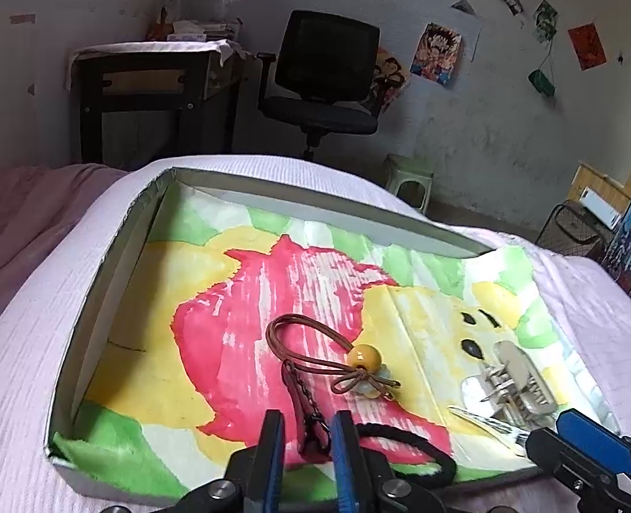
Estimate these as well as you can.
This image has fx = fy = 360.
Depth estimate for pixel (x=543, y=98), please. 6.2 feet
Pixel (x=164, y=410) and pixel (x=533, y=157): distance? 8.7 feet
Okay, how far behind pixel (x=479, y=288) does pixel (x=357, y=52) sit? 4.0 feet
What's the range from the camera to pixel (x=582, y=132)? 6.5 feet
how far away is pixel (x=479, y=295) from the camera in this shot 1.0 feet
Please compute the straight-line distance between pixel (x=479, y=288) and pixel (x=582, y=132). 8.7 feet
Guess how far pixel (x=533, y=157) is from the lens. 6.9 feet
